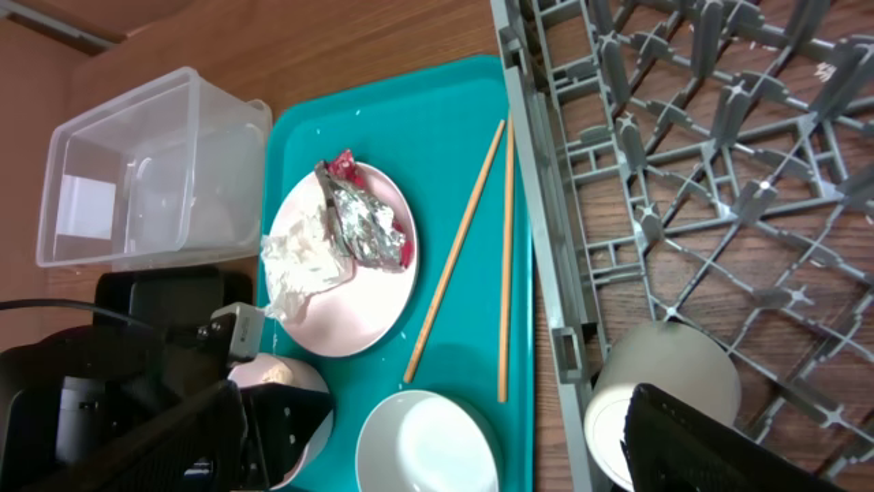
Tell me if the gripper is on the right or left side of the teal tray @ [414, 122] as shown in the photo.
Right

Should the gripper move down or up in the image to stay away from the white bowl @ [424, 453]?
Up

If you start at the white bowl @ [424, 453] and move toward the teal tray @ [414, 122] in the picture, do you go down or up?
Up

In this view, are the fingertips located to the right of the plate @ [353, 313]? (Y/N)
Y

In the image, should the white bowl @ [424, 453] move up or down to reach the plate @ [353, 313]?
Up

